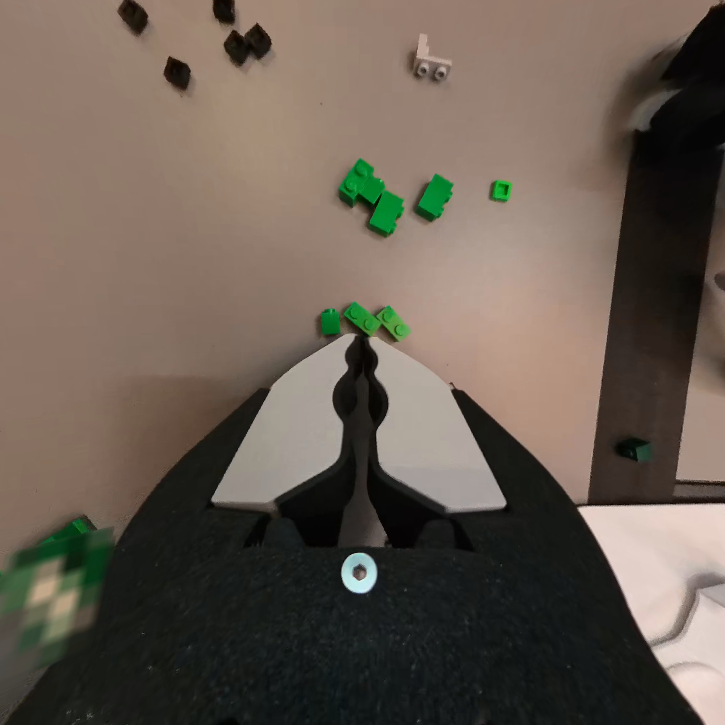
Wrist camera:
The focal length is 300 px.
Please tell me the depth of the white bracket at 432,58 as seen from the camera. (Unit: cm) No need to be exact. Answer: 13 cm
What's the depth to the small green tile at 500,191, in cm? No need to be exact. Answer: 14 cm
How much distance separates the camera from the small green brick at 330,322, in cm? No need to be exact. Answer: 14 cm
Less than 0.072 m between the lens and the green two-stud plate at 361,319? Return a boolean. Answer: false
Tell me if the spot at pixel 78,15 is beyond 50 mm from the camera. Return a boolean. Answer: true
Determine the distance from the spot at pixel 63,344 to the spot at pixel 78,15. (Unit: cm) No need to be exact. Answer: 14 cm
